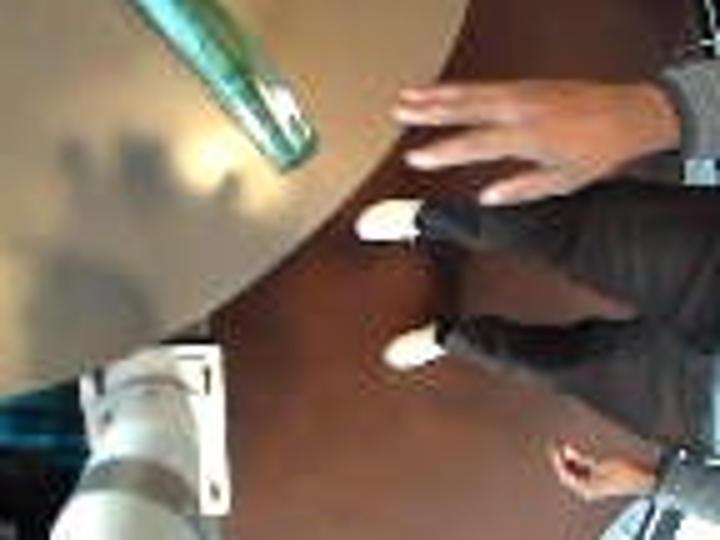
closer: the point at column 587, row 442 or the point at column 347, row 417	point at column 347, row 417
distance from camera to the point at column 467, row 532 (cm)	137.5
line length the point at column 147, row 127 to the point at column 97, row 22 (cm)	10.1
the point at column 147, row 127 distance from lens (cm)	23.9
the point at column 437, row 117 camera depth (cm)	27.2
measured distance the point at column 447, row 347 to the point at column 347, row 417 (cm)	40.1
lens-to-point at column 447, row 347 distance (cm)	108.0
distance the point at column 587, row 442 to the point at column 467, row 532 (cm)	75.4
